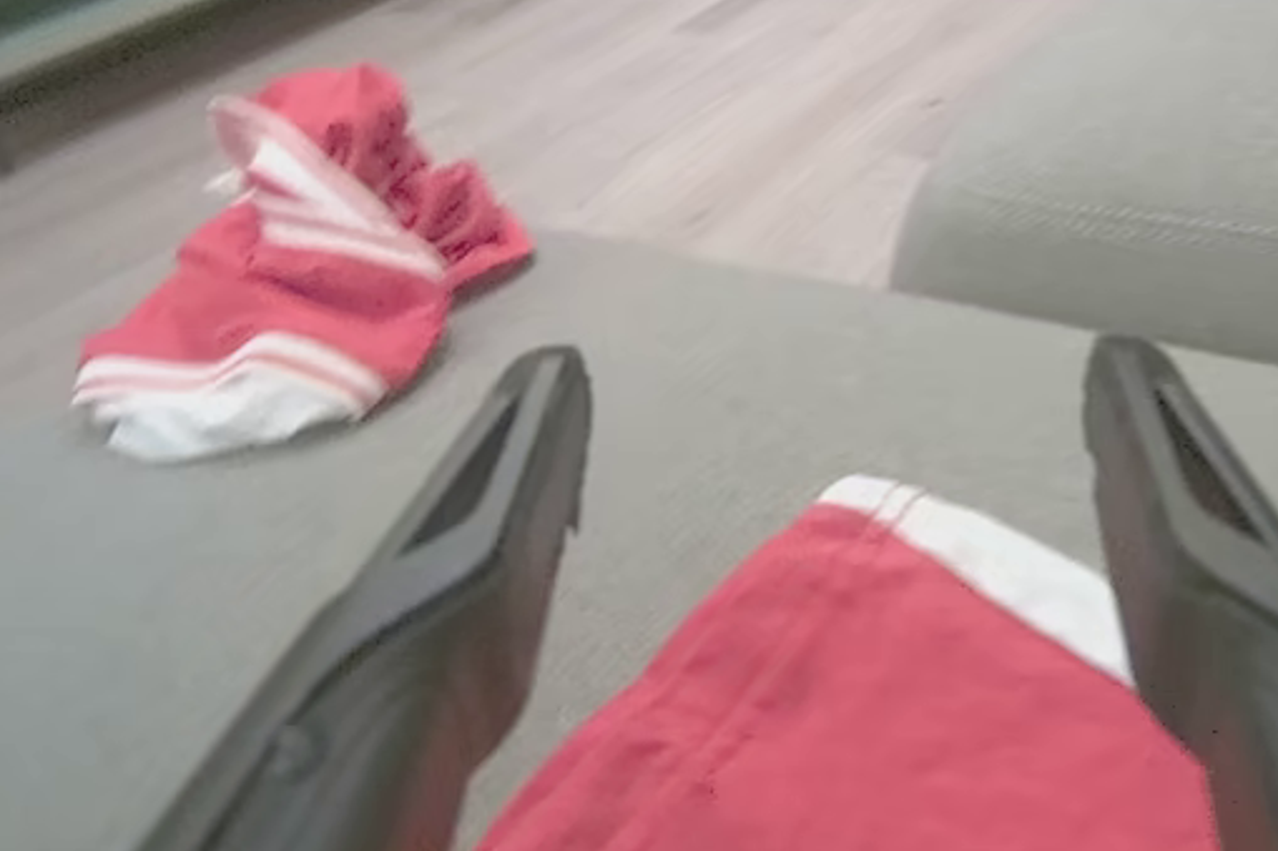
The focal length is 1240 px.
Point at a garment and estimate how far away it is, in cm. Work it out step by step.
Pixel: (287, 325)
Edges: (108, 442), (413, 137)
Size in pixels = √((413 − 108)² + (442 − 137)²) = 431 px
Real size ≈ 17.0 cm
Depth = focal length × real size ÷ size in pixels = 1240 × 17.0 ÷ 431 = 48.9 cm
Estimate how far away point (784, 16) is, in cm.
196.2
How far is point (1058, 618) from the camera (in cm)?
22.9
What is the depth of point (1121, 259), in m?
0.559
